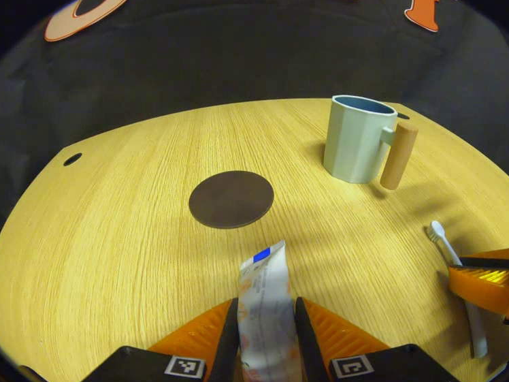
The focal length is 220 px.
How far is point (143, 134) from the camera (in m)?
0.363
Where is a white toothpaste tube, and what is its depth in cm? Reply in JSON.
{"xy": [267, 327], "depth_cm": 10.7}
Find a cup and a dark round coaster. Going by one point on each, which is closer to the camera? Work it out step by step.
Cup: at (364, 131), depth ≈ 18.6 cm
Dark round coaster: at (231, 197), depth ≈ 22.7 cm
Comparison: 18.6 < 22.7
Answer: cup
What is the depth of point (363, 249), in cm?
18.1
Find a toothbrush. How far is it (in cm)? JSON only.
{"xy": [433, 230], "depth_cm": 17.6}
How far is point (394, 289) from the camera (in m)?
0.150
